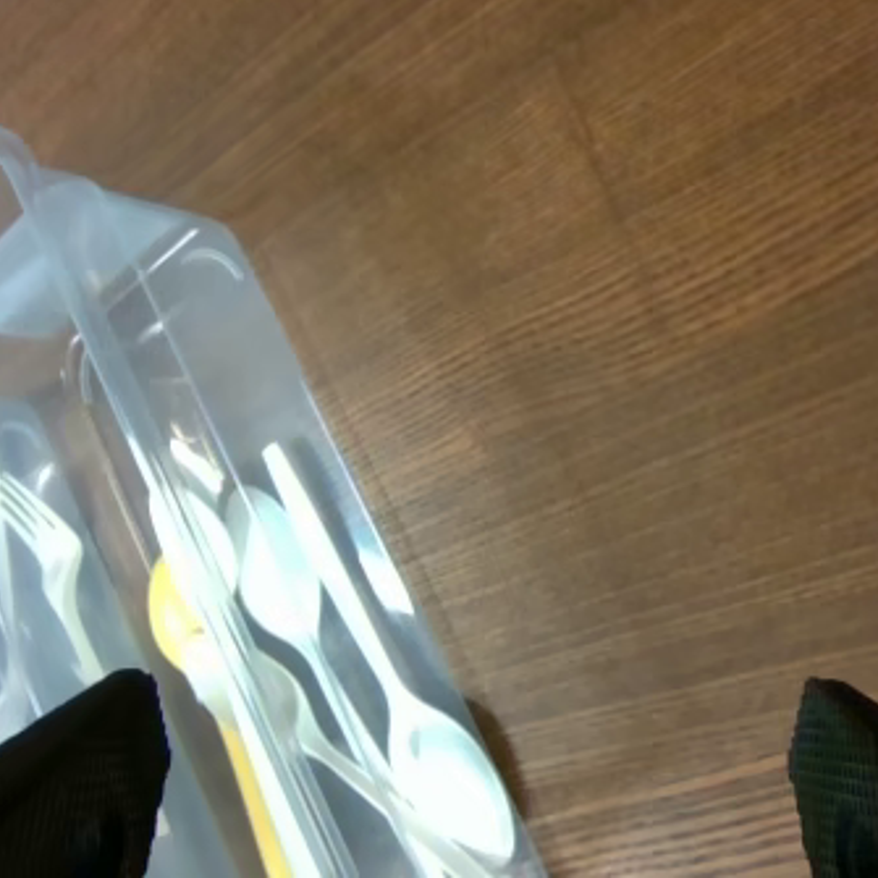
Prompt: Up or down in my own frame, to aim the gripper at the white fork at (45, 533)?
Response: down

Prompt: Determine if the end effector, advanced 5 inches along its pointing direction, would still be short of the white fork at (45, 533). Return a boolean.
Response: true

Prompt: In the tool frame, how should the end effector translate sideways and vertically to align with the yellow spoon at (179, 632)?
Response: 0.121 metres to the left, 0.154 metres down

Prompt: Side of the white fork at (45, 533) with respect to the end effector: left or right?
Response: left

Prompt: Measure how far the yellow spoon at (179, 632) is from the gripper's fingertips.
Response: approximately 0.279 metres

